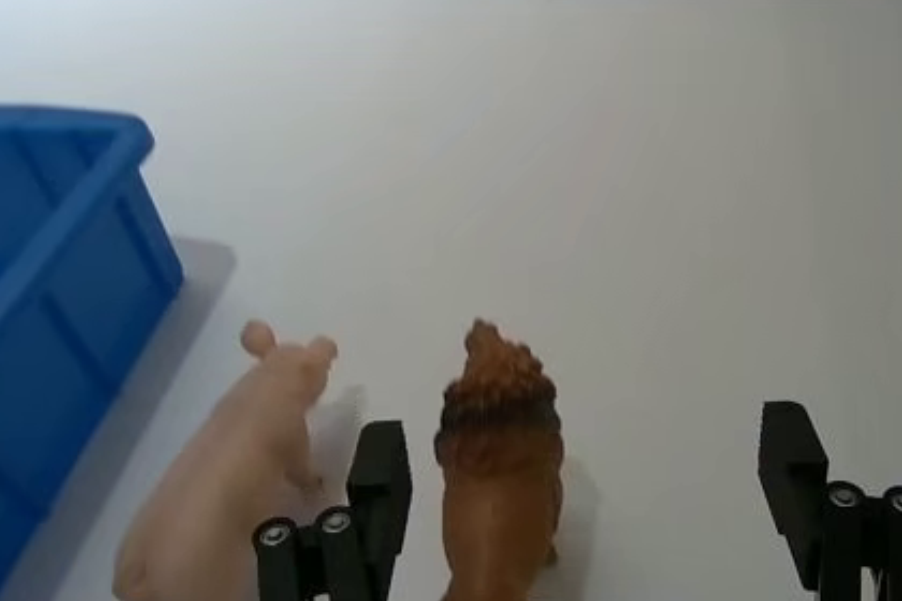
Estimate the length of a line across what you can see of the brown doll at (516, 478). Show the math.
Physical size ≈ 2.9 cm
Edges: (446, 479), (559, 478)
Apparent size = √((559 - 446)² + (479 - 478)²) = 113 px
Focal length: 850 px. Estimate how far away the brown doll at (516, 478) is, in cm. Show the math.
Distance = focal length × physical size / apparent size = 850 × 2.9 / 113 = 21.8 cm
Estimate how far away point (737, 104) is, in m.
0.42
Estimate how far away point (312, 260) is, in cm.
34.9
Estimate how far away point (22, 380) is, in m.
0.25
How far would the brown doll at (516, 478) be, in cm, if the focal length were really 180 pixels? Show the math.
Distance = focal length × physical size / apparent size = 180 × 2.9 / 113 = 4.6 cm
